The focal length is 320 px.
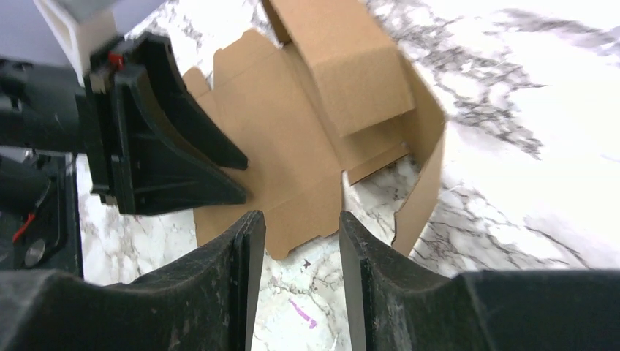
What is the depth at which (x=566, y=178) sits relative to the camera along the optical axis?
0.618 feet

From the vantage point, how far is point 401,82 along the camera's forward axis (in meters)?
0.167

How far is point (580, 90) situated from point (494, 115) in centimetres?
5.3

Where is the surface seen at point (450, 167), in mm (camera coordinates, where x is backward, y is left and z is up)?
(-219, -96, 7)

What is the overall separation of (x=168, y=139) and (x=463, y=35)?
243mm

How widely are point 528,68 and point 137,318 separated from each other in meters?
0.275

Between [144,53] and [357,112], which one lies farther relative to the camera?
[144,53]

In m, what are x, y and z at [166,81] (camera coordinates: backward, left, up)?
(-0.230, 0.106, 0.070)

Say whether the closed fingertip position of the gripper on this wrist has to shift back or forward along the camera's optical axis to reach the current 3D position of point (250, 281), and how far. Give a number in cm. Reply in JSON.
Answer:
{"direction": "back", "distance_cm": 4.0}

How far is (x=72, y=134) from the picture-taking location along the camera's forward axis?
0.633 feet

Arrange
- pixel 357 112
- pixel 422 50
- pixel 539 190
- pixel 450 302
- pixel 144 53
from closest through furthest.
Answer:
pixel 450 302, pixel 357 112, pixel 539 190, pixel 144 53, pixel 422 50

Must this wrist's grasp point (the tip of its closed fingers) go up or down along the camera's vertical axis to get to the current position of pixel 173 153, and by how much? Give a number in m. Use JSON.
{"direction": "up", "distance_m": 0.034}

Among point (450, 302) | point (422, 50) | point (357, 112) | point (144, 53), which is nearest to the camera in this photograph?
point (450, 302)

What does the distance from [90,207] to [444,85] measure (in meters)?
0.392

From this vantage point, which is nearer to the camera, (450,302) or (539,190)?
(450,302)

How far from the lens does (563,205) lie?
0.184m

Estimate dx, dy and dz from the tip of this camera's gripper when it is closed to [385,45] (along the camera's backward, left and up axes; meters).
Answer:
(-0.014, -0.043, 0.087)

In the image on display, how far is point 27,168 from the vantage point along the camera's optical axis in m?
0.378

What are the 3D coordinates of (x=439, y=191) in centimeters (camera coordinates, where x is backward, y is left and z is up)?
(-21.5, -8.6, -0.9)

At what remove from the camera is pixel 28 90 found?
184 millimetres

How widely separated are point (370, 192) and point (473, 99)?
10.3 centimetres

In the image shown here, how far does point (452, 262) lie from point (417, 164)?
7.2 centimetres

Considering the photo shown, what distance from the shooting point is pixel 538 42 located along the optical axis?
0.762ft

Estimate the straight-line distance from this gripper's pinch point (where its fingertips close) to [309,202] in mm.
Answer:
101

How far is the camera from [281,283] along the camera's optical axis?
23.2 cm

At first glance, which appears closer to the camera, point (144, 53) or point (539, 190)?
point (539, 190)

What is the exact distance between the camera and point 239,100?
33.7 centimetres
